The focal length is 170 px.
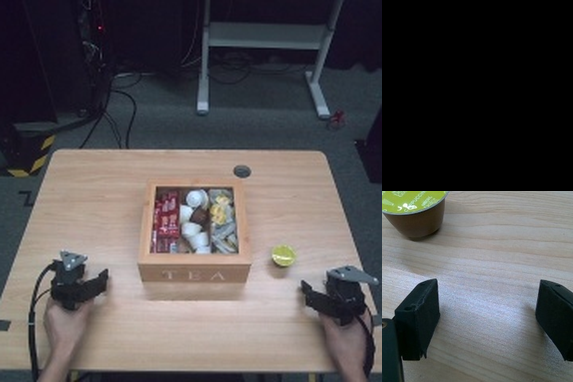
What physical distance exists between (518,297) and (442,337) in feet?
0.177

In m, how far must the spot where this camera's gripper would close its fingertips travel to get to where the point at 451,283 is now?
0.027

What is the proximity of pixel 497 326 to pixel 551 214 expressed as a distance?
114mm

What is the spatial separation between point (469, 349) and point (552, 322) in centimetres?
4.7

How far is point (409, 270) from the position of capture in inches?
4.76

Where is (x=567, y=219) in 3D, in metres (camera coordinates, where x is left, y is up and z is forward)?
(-0.078, 0.058, 0.151)

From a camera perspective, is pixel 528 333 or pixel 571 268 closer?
pixel 528 333

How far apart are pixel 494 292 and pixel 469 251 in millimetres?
39

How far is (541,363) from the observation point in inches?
3.74

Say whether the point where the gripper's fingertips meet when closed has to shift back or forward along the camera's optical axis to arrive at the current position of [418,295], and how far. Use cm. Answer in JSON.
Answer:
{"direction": "back", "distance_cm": 3.7}

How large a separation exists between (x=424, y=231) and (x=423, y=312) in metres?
0.073

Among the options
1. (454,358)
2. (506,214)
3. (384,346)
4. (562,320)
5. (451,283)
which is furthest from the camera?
(506,214)

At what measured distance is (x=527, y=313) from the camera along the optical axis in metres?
0.109

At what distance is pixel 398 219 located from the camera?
0.344 feet

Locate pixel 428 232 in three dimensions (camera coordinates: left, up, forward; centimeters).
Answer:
(3.6, 4.0, 12.7)

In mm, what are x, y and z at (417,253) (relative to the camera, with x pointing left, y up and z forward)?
(45, 25, 129)

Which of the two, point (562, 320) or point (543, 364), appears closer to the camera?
point (562, 320)

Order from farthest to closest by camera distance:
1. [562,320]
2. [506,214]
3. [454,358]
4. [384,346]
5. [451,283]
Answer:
[506,214], [451,283], [454,358], [562,320], [384,346]

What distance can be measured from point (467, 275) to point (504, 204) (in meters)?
0.084

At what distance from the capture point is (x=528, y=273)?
0.123 m

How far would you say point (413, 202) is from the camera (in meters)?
0.101

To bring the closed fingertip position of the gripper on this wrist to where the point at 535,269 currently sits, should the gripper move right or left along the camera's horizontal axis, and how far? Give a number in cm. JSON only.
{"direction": "right", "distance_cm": 3.5}

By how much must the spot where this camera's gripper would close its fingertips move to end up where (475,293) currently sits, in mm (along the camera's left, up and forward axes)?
(8, 4, 2)

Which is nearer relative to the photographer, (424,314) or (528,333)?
(424,314)

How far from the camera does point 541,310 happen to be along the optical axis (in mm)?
90

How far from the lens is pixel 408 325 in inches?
2.56

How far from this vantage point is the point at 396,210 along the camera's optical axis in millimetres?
99
